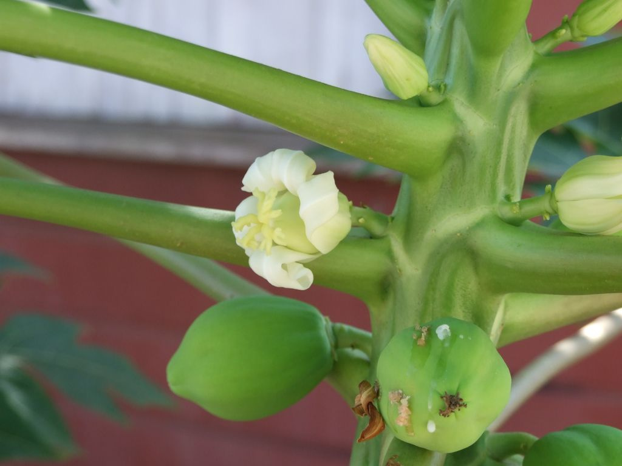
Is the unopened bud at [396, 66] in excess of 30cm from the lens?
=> yep
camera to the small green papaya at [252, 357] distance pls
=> 45.7cm
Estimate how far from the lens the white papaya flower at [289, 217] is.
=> 42.1cm
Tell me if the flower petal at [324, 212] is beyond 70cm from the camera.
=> nope
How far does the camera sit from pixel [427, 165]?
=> 40.5cm
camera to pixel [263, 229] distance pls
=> 41.0cm
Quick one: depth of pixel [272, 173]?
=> 42.1cm
